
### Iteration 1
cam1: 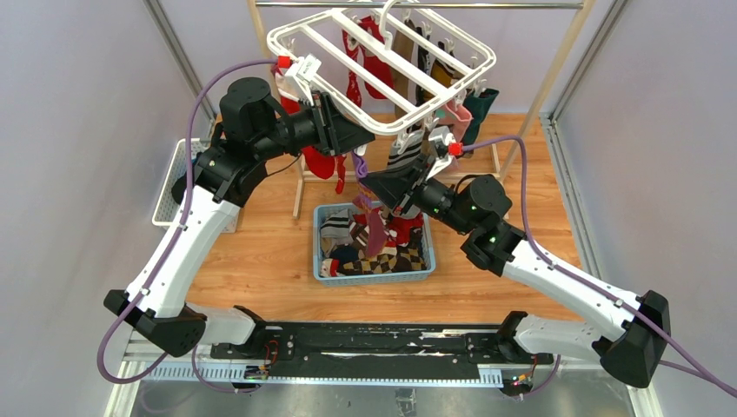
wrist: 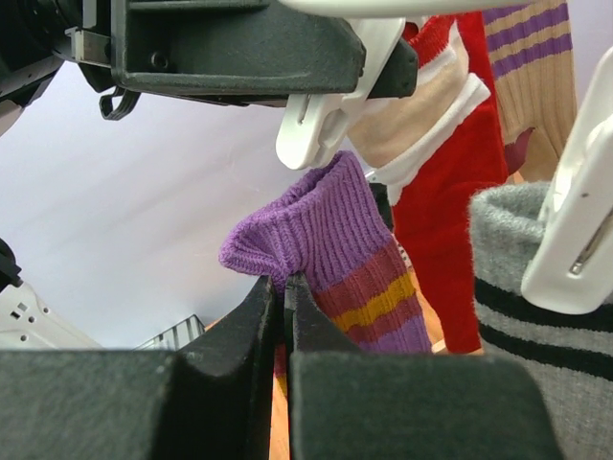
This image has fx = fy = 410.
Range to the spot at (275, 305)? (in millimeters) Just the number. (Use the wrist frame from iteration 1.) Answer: 115
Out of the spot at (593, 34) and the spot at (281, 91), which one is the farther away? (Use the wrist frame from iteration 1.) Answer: spot at (593, 34)

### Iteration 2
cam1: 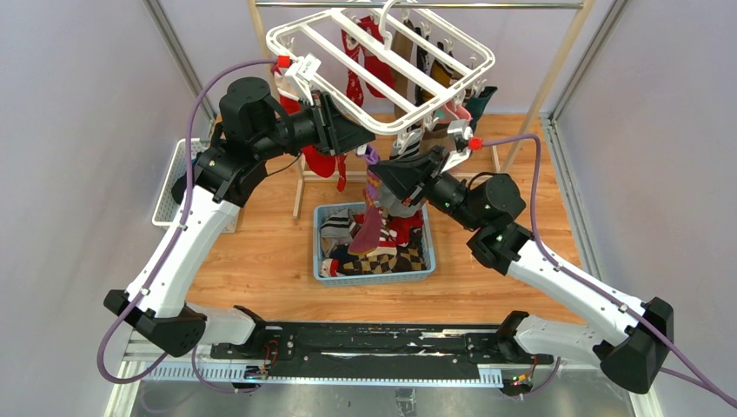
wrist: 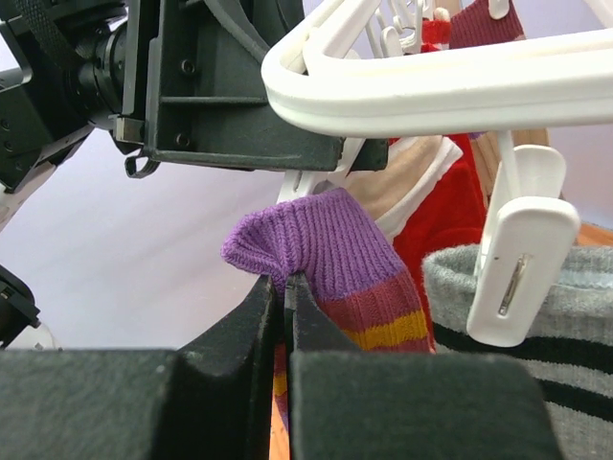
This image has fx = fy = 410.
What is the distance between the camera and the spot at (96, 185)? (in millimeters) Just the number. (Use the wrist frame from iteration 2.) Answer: 656
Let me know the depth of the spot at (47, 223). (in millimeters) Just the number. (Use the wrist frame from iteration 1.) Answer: 652
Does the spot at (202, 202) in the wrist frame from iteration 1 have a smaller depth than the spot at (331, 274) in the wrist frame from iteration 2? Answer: no
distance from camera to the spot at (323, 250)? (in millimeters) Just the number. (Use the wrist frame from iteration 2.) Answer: 142
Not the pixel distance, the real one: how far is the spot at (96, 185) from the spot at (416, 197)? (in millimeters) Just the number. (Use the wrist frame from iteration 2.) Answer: 599
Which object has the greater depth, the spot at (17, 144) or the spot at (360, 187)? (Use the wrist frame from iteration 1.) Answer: spot at (17, 144)
